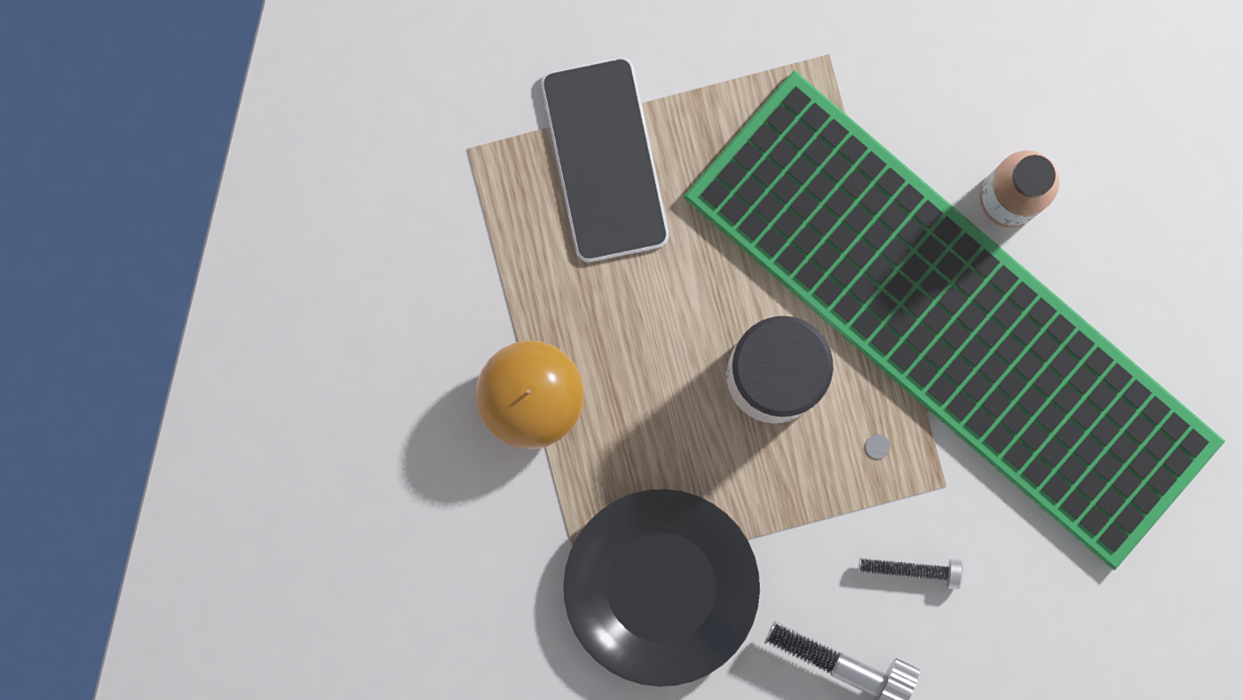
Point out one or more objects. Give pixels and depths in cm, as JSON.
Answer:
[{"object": "coin", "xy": [877, 446], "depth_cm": 226.3}, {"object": "phone", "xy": [605, 159], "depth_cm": 227.1}]

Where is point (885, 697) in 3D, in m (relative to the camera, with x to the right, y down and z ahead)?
(0.197, 0.259, 2.207)

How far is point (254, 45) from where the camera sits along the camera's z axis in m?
2.285

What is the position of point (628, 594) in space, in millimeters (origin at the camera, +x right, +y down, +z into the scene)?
(5, 186, 2252)

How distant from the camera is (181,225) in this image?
3.110 meters

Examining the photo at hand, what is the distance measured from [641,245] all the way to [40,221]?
1051mm

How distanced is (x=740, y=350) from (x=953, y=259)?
0.674 ft

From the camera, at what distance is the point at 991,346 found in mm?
2253

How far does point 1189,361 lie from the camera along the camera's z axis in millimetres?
2272

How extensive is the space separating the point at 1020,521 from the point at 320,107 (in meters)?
0.624

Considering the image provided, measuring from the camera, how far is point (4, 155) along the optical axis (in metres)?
3.114

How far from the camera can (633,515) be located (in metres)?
2.246

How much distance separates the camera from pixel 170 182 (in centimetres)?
311.3

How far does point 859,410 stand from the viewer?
7.436 feet

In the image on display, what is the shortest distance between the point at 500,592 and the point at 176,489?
26.0 centimetres
